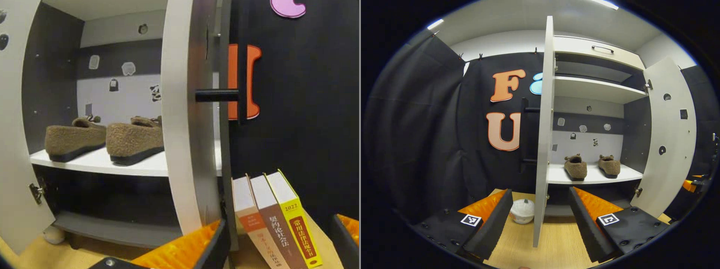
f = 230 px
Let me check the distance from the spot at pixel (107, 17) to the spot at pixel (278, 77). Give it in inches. 27.2 inches
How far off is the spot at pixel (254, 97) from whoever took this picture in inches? 30.6 inches
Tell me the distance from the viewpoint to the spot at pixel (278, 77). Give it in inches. 29.3 inches
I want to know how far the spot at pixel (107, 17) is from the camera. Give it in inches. 26.0 inches
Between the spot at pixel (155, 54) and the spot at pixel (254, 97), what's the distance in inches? 15.8 inches
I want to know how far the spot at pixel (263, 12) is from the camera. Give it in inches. 28.3 inches
